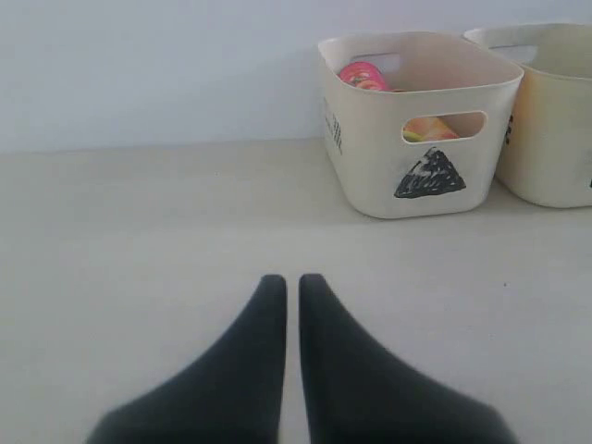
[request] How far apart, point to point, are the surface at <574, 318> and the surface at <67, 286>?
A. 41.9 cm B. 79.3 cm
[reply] A. 41.9 cm
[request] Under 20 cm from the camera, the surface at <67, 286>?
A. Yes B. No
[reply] B. No
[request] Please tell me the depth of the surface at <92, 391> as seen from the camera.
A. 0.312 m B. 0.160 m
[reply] A. 0.312 m
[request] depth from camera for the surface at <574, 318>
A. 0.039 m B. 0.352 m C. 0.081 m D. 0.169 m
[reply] B. 0.352 m
